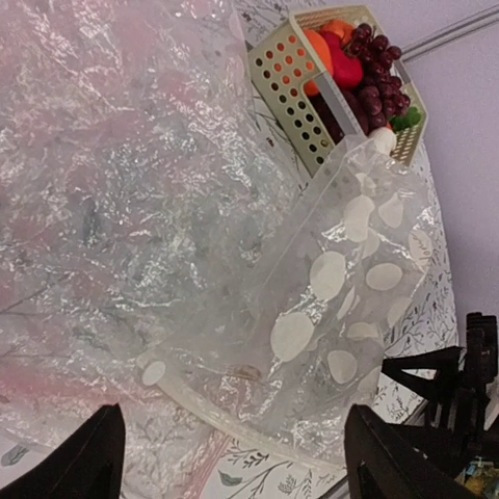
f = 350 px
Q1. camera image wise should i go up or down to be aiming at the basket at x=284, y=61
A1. up

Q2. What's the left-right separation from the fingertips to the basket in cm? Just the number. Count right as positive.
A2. 4.6

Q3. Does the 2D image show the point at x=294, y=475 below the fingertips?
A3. yes

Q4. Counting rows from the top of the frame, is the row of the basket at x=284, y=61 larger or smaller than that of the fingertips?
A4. smaller

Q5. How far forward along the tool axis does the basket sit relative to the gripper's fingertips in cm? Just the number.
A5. 28.3

